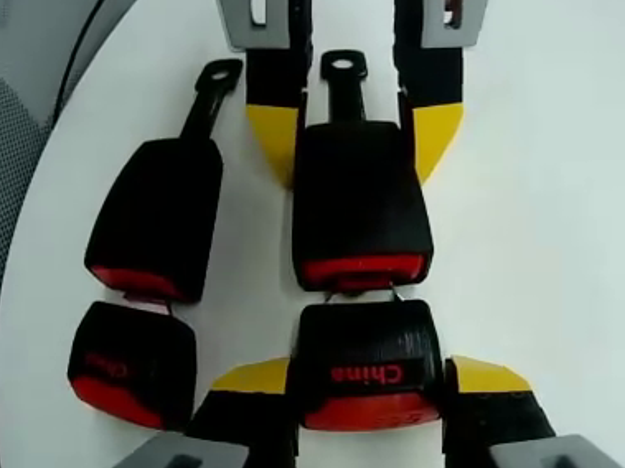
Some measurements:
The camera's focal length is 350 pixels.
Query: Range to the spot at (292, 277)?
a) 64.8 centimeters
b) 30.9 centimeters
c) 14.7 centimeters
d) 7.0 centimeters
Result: c
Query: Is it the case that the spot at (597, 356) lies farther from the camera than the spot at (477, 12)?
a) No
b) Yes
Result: b
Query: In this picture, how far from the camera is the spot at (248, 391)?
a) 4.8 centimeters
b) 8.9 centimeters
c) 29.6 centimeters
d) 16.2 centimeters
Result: b
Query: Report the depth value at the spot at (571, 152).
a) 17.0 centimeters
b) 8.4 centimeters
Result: a
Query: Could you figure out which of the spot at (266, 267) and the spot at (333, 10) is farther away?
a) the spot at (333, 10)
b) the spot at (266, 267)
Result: a
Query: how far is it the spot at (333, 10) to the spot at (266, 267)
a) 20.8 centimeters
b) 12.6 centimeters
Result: a
